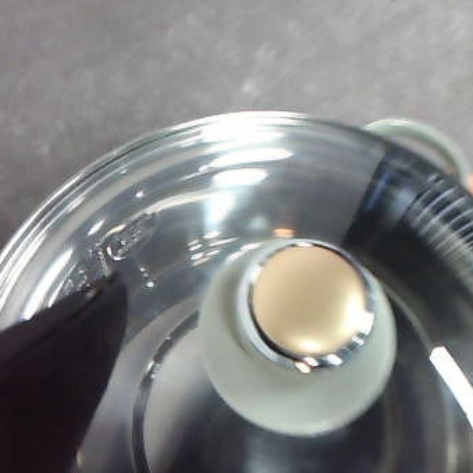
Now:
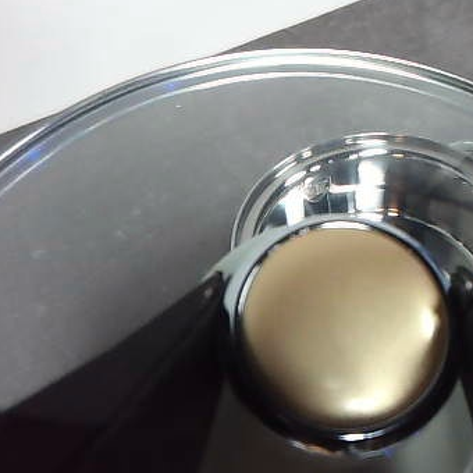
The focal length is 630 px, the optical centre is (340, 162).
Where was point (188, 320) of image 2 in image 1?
on the gripper
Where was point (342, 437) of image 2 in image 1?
moved
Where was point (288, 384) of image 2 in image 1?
moved
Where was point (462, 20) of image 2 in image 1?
out of view
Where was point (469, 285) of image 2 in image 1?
on the gripper
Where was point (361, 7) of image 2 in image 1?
out of view
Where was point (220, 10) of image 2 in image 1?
out of view
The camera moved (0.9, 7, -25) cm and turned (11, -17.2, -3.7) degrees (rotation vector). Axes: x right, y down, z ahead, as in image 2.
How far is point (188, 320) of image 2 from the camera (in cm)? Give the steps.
Same point in image 1: it moves with the camera, so can't triangulate
Depth ≈ 10.6 cm
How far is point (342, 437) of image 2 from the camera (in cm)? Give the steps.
Same point in image 1: it moved, so can't triangulate
Depth ≈ 10.3 cm
